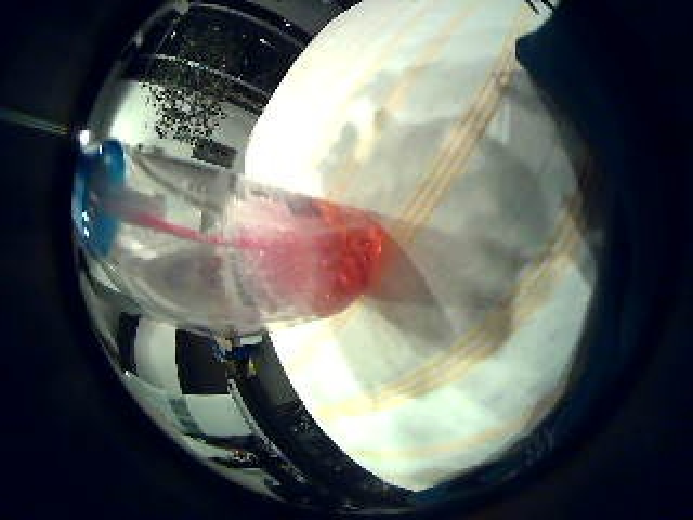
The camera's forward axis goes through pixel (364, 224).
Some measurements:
* **point (384, 274)-to-point (373, 96) depth gap:** 1.5 inches
* **point (384, 274) ↔ point (293, 157) distance:** 7.3 inches
* **point (412, 118) z distance from camera:** 3.6 inches
* **distant one of point (293, 157), point (380, 362):** point (293, 157)
* **measured depth of point (397, 226):** 3.3 inches
* **point (395, 252) range from camera:** 3.2 inches
